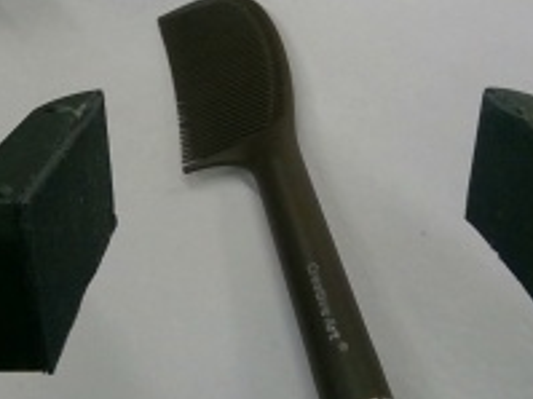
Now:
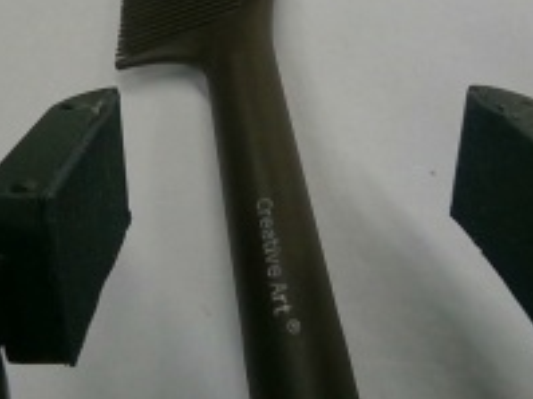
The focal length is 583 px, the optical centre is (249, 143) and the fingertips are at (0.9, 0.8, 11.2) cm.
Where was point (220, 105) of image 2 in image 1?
[269, 198]
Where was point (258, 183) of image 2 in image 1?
[305, 253]
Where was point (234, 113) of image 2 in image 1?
[281, 206]
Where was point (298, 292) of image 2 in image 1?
[343, 324]
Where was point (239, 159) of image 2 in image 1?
[290, 237]
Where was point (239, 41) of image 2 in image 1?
[277, 149]
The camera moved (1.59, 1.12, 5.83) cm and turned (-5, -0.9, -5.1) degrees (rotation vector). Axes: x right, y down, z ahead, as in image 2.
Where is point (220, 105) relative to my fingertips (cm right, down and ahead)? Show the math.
Match in image 1: (269, 198)
Lens distortion: small
Corrected for the turn = (269, 198) rotated by (5, 0.9, 5.1) degrees = (275, 149)
Disparity in x = 275 - 220 = 55 px
Pixels from centre = 275 - 249 = 26 px
Depth = (focal length * move right - pixels from centre * move ahead) / disparity = (583 * 1.59 - 26 * 5.83) / 55 = (926.97 - 151.58) / 55 = 775.39 / 55 = 14.1 cm
Right of the camera = (x - centre x) * depth / focal length = (220 - 249) * 14.1 / 583 = -0.7 cm
Down from the camera = (y - centre y) * depth / focal length = (105 - 143) * 14.1 / 583 = -0.9 cm
From the fingertips = (right, down, depth) - fingertips = (-0.7, -0.9, 14.1) - (0.9, 0.8, 11.2) = (-1.6, -1.7, 2.9) cm
Would closing now pinch that exact spot? no
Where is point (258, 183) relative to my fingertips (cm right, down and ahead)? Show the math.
Match in image 1: (305, 253)
Lens distortion: small
Corrected for the turn = (305, 253) rotated by (5, 0.9, 5.1) degrees = (306, 206)
Disparity in x = 306 - 258 = 48 px
Pixels from centre = 306 - 249 = 57 px
Depth = (focal length * move right - pixels from centre * move ahead) / disparity = (583 * 1.59 - 57 * 5.83) / 48 = (926.97 - 332.31) / 48 = 594.66 / 48 = 12.4 cm
Right of the camera = (x - centre x) * depth / focal length = (258 - 249) * 12.4 / 583 = 0.2 cm
Down from the camera = (y - centre y) * depth / focal length = (183 - 143) * 12.4 / 583 = 0.9 cm
From the fingertips = (right, down, depth) - fingertips = (0.2, 0.9, 12.4) - (0.9, 0.8, 11.2) = (-0.7, 0.1, 1.2) cm
Would closing now pinch that exact spot? maybe
